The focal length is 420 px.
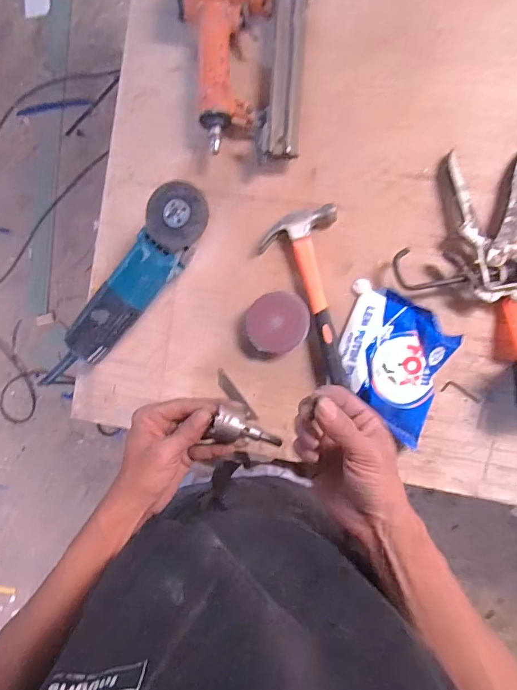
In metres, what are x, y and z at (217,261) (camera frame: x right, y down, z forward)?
(-0.058, -0.112, 0.584)

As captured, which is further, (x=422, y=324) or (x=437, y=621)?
(x=422, y=324)

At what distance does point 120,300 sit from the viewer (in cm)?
52.9

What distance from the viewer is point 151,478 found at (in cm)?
39.1

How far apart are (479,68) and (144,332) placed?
533 millimetres

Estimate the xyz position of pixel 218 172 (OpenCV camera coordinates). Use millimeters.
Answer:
(-56, -229, 586)

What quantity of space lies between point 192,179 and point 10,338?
3.597ft

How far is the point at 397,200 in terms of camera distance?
58.1 centimetres

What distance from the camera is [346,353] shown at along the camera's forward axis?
1.835ft

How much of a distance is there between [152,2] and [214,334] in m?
0.434

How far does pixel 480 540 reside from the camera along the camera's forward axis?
49.99 inches

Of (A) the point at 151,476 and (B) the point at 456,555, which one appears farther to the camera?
(B) the point at 456,555

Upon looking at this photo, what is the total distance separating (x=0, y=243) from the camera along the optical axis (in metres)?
1.385

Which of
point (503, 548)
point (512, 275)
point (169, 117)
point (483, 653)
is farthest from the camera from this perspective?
point (503, 548)

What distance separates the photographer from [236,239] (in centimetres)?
58.7

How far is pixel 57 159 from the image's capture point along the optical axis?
137.1 centimetres

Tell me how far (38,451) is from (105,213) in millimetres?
1083

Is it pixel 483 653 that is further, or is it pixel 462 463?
pixel 462 463

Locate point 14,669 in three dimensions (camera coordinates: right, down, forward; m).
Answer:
(-0.199, 0.264, 0.307)

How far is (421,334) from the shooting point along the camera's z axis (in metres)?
0.550

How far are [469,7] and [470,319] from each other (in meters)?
0.381

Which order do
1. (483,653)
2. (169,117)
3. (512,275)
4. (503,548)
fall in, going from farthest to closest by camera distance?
(503,548), (169,117), (512,275), (483,653)

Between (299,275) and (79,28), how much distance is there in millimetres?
1329
